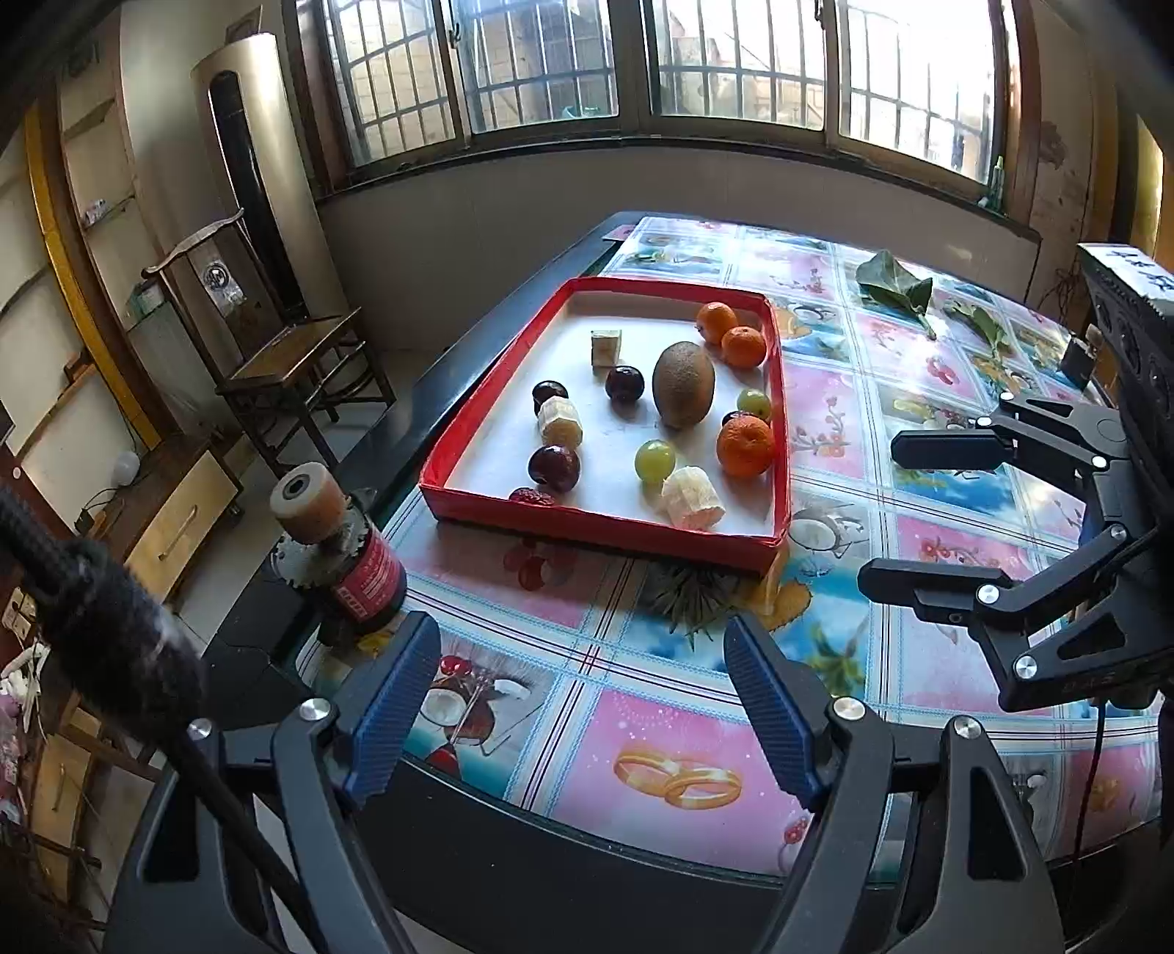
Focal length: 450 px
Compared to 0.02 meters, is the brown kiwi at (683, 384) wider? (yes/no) yes
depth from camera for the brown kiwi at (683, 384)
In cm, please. 26 centimeters
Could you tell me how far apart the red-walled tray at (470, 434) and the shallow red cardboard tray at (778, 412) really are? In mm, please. 200 millimeters
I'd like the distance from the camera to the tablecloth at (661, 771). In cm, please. 16 centimeters
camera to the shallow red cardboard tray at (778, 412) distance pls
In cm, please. 26 centimeters
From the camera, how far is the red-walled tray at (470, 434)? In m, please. 0.29 meters
